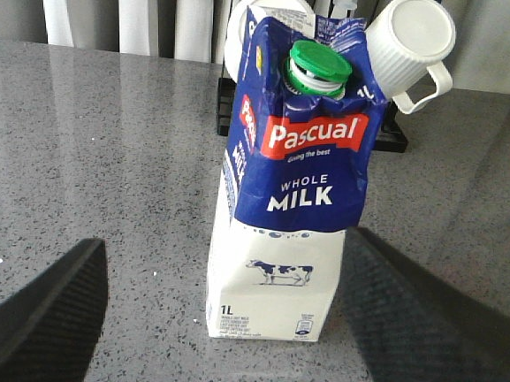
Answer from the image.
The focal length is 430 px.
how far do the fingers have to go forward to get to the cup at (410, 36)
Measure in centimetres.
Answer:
33.1 cm
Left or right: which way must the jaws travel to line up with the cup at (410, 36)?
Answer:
Right
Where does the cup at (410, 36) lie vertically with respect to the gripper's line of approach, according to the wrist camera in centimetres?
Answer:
Up 2.8 cm
